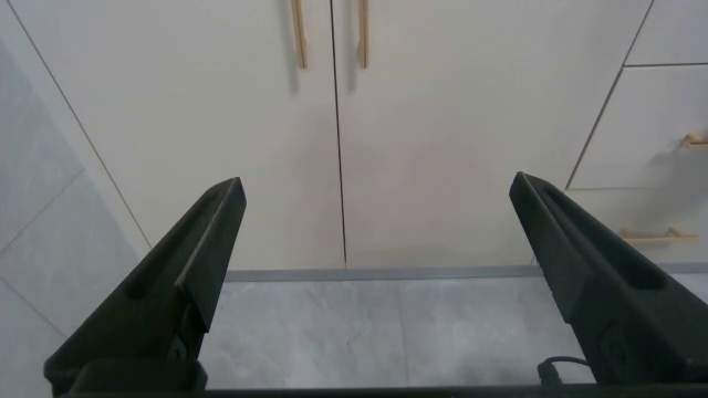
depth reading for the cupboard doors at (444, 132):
55.4cm
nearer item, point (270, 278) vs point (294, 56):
Point (294, 56)
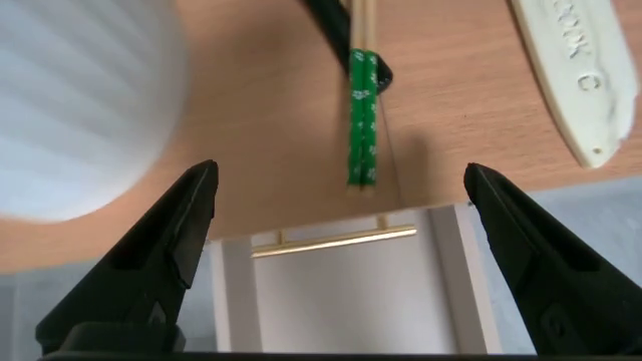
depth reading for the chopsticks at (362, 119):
19.4cm
